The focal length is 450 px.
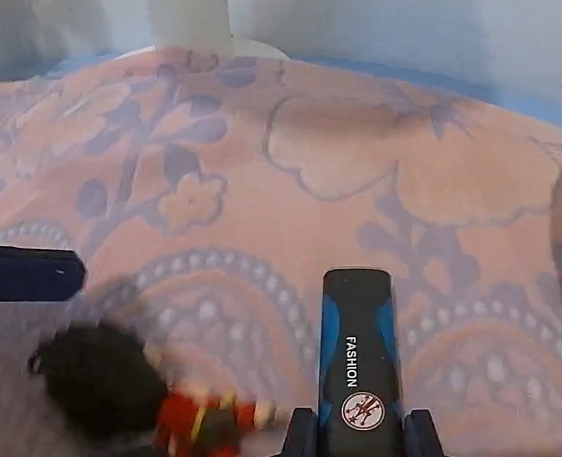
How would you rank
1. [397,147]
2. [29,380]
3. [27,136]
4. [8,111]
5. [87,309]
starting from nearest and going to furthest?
[29,380]
[87,309]
[397,147]
[27,136]
[8,111]

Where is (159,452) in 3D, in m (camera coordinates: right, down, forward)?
(-0.030, 0.050, 0.092)

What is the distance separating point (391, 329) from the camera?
129 millimetres

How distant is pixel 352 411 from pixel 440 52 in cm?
26.9

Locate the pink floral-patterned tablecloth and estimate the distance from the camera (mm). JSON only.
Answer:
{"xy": [220, 143], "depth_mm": 203}

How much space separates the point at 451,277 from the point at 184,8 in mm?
211

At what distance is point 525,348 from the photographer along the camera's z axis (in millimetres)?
127

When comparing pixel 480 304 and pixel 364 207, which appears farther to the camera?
pixel 364 207

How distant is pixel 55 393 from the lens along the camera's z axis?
0.370 feet

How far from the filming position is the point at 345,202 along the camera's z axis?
0.183 metres

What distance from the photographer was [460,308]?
14.2 centimetres

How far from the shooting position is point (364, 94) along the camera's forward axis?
9.08 inches

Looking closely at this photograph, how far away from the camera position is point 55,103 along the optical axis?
0.819ft

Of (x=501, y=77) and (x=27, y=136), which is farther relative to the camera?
(x=501, y=77)

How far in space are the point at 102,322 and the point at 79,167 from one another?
0.293ft

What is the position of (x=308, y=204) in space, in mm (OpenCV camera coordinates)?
(11, -10, 183)

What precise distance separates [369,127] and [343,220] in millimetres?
63

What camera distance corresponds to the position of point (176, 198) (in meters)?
0.189
